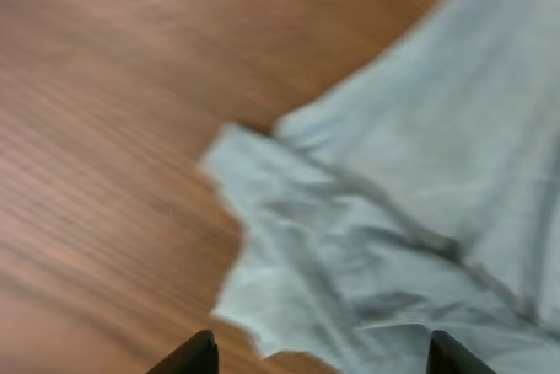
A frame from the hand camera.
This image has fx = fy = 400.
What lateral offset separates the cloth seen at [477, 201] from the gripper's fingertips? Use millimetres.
85 mm to the right
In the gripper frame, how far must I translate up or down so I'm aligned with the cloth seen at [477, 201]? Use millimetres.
22 mm down
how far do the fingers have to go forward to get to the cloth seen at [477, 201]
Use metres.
approximately 0.131 m
